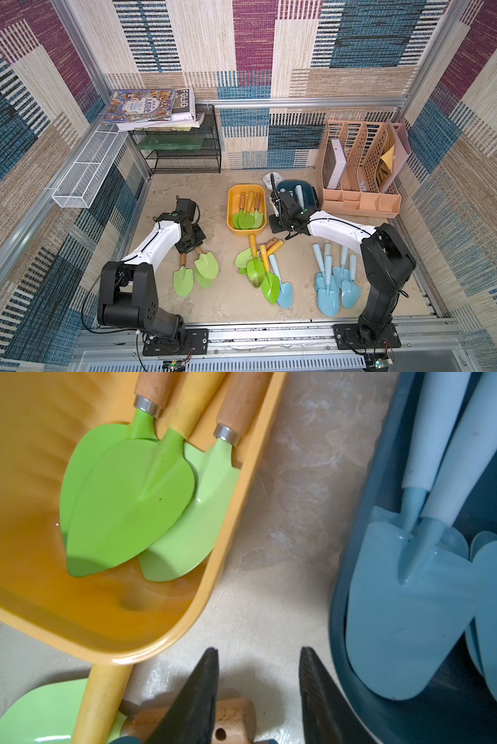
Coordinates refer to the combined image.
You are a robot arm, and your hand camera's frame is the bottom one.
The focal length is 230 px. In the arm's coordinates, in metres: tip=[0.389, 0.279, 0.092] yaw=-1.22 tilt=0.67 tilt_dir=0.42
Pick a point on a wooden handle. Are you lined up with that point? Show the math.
Wooden handle: at (231, 720)
Spot straight below the gripper: (264, 632)
Gap right in the picture ≈ -0.018 m
Gap up in the picture ≈ -0.041 m
Picture right, in the arm's axes = (cos(yaw), sin(yaw)) = (cos(-1.22), sin(-1.22)) = (0.344, -0.939)
Picture up, in the arm's axes = (-sin(yaw), cos(yaw)) = (0.939, 0.344)
Move = gap right × picture right + gap up × picture up = -0.018 × (0.344, -0.939) + (-0.041) × (0.939, 0.344) = (-0.045, 0.003) m
Goal = tip + move = (0.389, 0.279) + (-0.045, 0.003) = (0.344, 0.282) m
Length of the move = √((-0.045)² + 0.003²) = 0.045 m
Lined up (within 0.02 m)? 0.045 ≥ 0.02, so no
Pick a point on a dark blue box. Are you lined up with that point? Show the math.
Dark blue box: at (338, 601)
Spot straight below the gripper: (264, 632)
Gap right in the picture ≈ 0.033 m
Gap up in the picture ≈ 0.024 m
Picture right, in the arm's axes = (cos(yaw), sin(yaw)) = (cos(-1.22), sin(-1.22)) = (0.344, -0.939)
Picture up, in the arm's axes = (-sin(yaw), cos(yaw)) = (0.939, 0.344)
Move = gap right × picture right + gap up × picture up = 0.033 × (0.344, -0.939) + 0.024 × (0.939, 0.344) = (0.034, -0.023) m
Goal = tip + move = (0.389, 0.279) + (0.034, -0.023) = (0.423, 0.256) m
Length of the move = √(0.034² + (-0.023)²) = 0.041 m
Lined up (within 0.02 m)? 0.041 ≥ 0.02, so no
